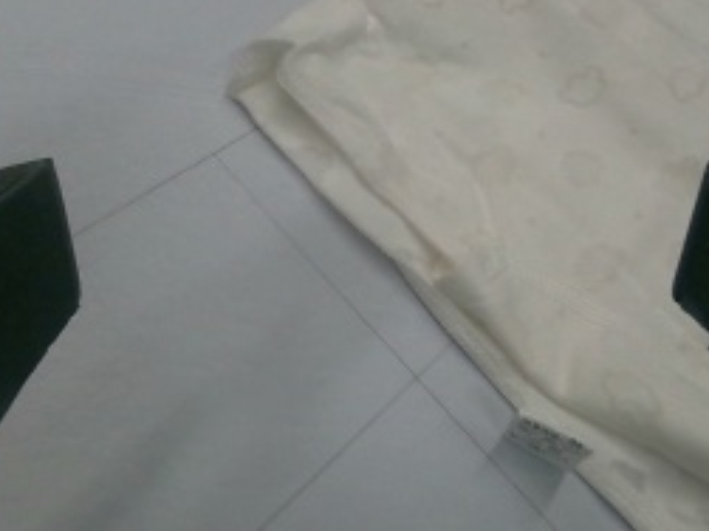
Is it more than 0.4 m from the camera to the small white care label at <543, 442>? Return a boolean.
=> False
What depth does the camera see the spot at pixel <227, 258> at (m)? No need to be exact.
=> Approx. 0.18 m
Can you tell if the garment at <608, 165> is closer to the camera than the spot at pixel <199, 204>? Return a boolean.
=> False
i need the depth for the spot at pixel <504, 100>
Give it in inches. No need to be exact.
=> Approx. 9 in
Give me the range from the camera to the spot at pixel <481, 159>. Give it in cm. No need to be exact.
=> Approx. 21 cm
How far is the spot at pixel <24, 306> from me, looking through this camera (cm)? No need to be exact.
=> Approx. 8 cm
